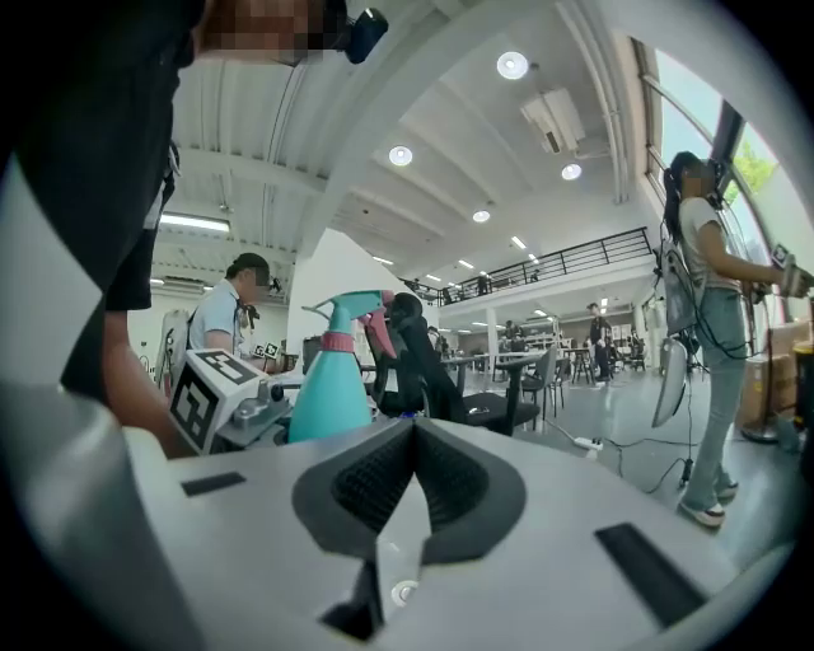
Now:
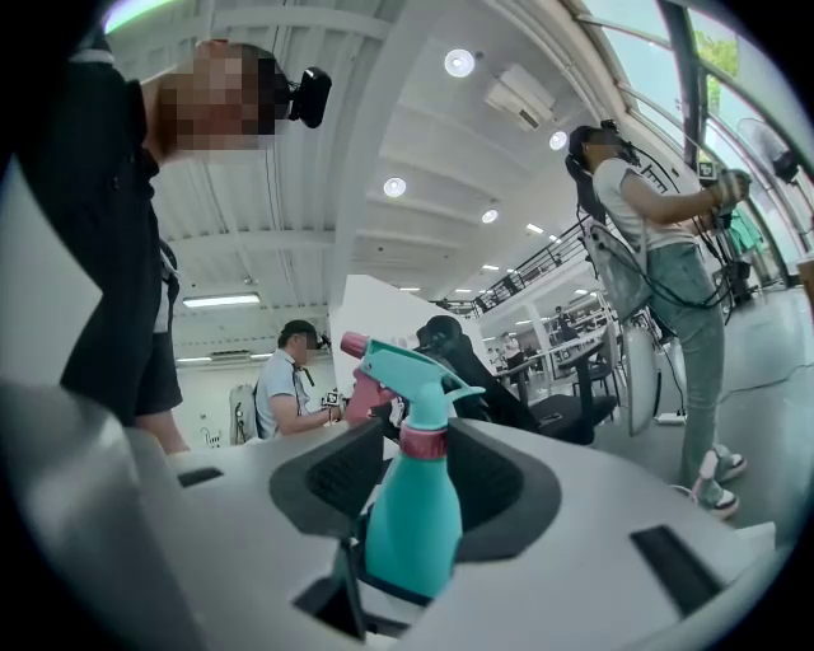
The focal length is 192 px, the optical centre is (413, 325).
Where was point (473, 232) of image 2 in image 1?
[461, 225]
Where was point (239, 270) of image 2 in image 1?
[218, 193]
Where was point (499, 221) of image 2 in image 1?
[488, 224]
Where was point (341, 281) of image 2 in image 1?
[317, 233]
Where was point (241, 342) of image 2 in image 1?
[197, 271]
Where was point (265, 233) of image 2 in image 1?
[256, 162]
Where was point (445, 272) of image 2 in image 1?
[422, 255]
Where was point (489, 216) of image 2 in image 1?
[480, 216]
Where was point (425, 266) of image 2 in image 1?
[404, 243]
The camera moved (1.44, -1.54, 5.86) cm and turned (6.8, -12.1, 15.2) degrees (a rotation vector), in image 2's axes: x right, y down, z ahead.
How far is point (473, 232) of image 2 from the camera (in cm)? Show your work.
In image 1: (461, 225)
Lens distortion: too large to triangulate
Depth by eye ≈ 664.7 cm
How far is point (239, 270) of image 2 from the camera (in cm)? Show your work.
In image 1: (218, 193)
Lens distortion: too large to triangulate
Depth by eye ≈ 200.6 cm
